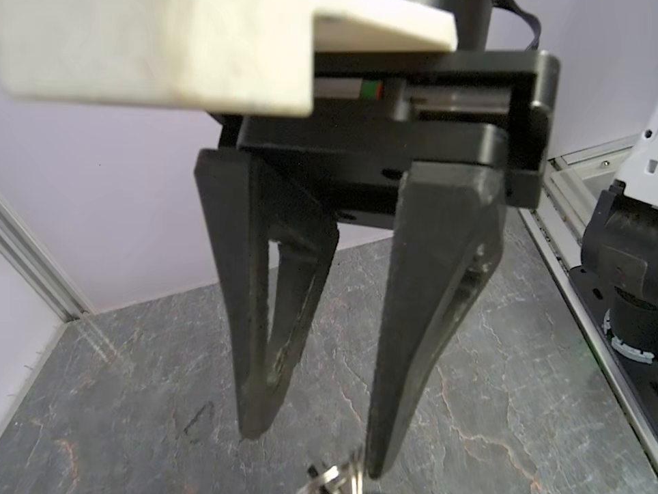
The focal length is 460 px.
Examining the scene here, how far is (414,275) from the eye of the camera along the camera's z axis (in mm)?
110

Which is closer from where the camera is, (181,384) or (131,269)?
(181,384)

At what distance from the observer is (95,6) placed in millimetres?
54

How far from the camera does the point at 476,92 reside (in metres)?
0.112

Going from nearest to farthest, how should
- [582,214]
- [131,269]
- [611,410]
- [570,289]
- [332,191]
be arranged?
[332,191] → [611,410] → [570,289] → [582,214] → [131,269]

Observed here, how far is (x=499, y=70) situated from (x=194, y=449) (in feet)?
1.575

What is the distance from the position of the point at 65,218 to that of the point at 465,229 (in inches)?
29.22

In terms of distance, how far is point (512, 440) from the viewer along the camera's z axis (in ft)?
1.251

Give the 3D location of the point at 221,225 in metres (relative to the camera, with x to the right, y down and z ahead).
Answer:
(-0.030, -0.006, 0.133)

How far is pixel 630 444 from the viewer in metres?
0.349

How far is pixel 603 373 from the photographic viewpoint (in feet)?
1.322

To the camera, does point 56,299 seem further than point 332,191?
Yes

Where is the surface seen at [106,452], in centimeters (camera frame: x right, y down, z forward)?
(-24.8, 21.6, 52.0)

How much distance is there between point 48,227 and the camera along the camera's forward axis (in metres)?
0.720

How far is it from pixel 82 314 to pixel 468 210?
0.824 meters

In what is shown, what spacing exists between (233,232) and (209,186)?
1.5 centimetres

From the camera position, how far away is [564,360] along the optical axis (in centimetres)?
42.1
